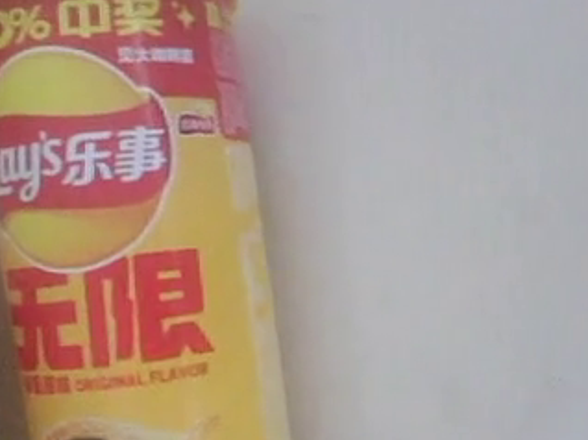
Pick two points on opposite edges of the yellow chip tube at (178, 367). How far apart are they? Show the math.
True span ~ 6.1 cm
Edges: (27, 395), (278, 350)
Span in pixels = sqrt((278 - 27)**2 + (395 - 350)**2) = 255 px
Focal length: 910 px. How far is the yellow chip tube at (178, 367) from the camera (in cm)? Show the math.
Distance = focal length * true span / span in pixels = 910 * 6.1 / 255 = 21.8 cm
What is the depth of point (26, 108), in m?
0.206
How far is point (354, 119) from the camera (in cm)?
26.3
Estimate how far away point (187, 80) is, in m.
0.213
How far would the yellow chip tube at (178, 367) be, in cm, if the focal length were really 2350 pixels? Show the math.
Distance = focal length * true span / span in pixels = 2350 * 6.1 / 255 = 56.2 cm
